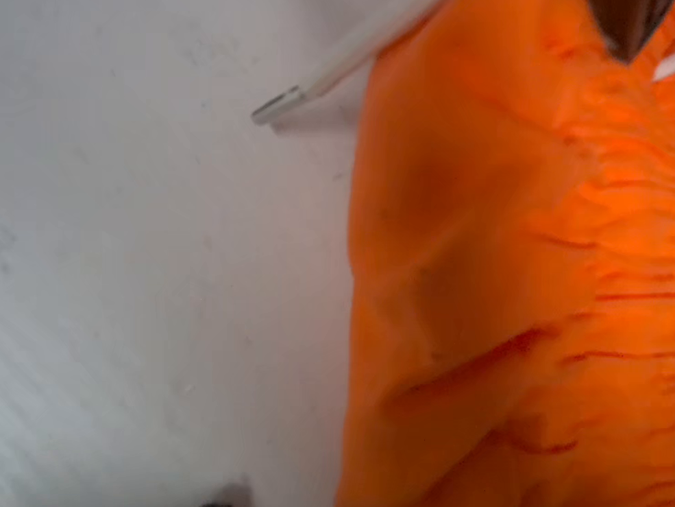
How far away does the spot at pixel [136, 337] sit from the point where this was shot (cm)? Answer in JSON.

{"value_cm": 10.4}

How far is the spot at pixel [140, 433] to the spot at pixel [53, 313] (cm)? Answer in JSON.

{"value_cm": 2.6}

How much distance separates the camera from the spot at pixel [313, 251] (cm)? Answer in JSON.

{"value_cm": 11.3}

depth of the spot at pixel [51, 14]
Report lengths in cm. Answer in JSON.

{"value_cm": 10.6}

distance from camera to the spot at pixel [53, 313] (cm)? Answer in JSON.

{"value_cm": 10.1}

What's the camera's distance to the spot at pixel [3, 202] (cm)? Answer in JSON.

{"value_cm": 10.1}

